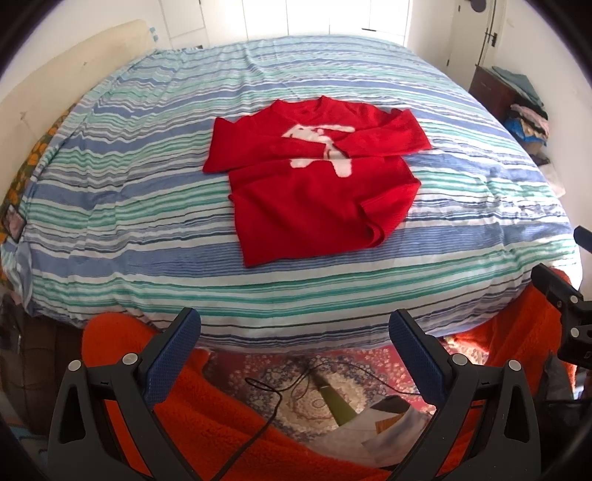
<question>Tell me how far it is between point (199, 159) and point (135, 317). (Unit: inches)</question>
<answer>13.2 in</answer>
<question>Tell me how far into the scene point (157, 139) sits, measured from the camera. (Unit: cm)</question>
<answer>48.7 cm</answer>
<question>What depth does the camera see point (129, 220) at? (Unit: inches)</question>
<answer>14.2 in</answer>
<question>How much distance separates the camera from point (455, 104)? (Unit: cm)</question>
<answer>55.2 cm</answer>
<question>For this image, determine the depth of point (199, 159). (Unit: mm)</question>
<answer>431 mm</answer>
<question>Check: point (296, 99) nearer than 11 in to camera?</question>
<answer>no</answer>
